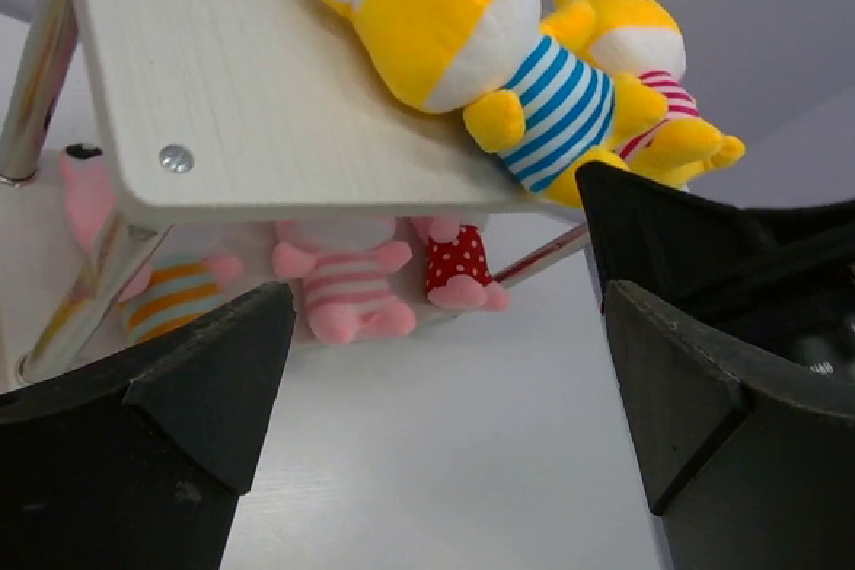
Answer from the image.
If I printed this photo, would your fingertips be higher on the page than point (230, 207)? No.
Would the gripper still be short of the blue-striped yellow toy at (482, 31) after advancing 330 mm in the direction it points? no
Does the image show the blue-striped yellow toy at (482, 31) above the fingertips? Yes.
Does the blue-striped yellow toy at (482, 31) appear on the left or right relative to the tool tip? It's right for the blue-striped yellow toy at (482, 31).
